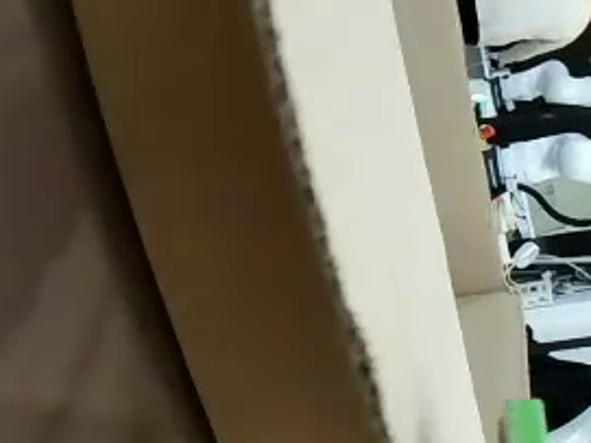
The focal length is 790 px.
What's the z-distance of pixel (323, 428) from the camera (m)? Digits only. 0.233
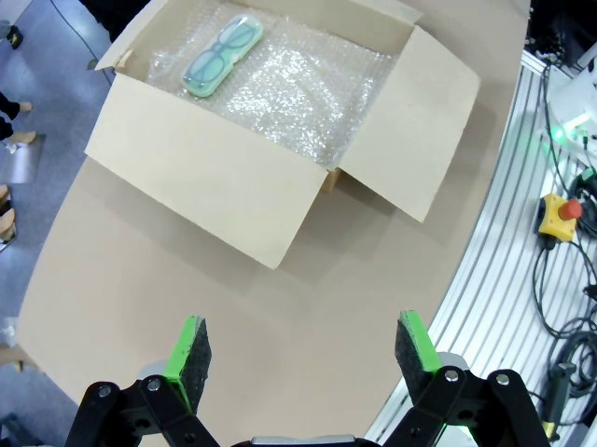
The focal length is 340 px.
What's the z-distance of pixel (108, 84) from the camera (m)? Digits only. 1.561
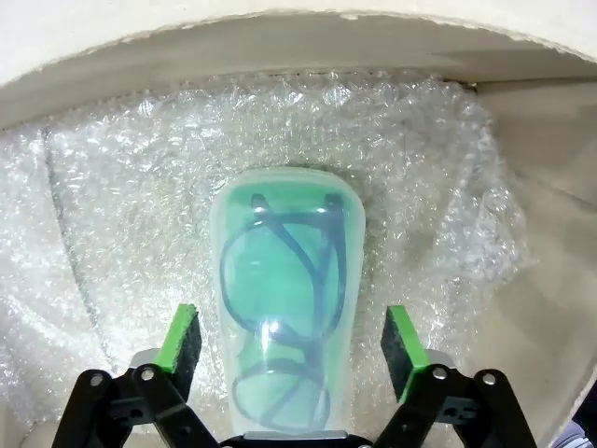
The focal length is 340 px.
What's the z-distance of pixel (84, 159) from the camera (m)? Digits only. 0.141
